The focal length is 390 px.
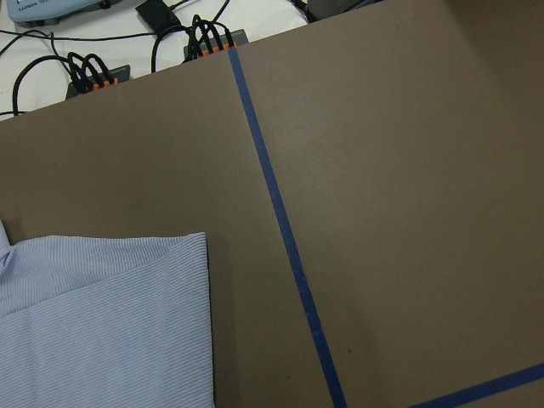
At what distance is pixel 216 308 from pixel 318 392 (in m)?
0.110

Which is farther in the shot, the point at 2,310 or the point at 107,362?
the point at 2,310

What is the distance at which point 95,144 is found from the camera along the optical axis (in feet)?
1.396

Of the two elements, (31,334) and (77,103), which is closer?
(31,334)

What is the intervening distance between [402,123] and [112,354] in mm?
347

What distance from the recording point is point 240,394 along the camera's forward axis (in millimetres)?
322

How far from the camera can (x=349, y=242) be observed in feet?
1.177

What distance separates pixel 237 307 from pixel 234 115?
0.200m

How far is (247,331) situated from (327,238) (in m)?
0.109

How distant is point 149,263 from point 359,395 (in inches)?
8.48

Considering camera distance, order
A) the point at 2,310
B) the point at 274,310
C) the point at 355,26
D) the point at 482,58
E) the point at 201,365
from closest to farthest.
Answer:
the point at 201,365 < the point at 274,310 < the point at 2,310 < the point at 482,58 < the point at 355,26

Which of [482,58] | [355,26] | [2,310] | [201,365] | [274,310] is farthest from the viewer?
[355,26]

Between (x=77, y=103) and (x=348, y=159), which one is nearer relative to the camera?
(x=348, y=159)

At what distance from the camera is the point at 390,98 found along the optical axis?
0.408 m

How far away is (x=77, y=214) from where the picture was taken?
0.398m

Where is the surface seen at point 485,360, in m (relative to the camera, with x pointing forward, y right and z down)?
(0.313, 0.170, 0.126)

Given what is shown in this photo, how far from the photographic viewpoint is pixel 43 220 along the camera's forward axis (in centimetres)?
39.9

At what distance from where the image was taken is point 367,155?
387 mm

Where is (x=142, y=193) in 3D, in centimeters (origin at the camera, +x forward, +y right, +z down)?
(39.9, -13.3, -1.0)

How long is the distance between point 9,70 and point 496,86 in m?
0.685

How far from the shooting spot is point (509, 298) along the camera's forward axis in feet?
1.075

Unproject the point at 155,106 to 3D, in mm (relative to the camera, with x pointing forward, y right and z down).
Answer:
(435, -131, -106)

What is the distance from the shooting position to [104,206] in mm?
398
